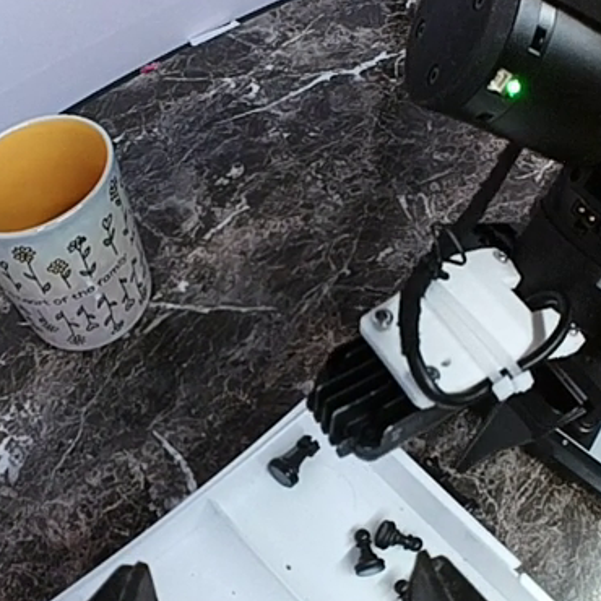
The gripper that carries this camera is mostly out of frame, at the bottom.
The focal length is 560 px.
The speckled mug at <36, 202> — how far ahead of the fingertips along the approach axis? Round it.
~24 centimeters
The speckled mug at <36, 202> left of the gripper? Write 1 for yes and 0 for no.
1
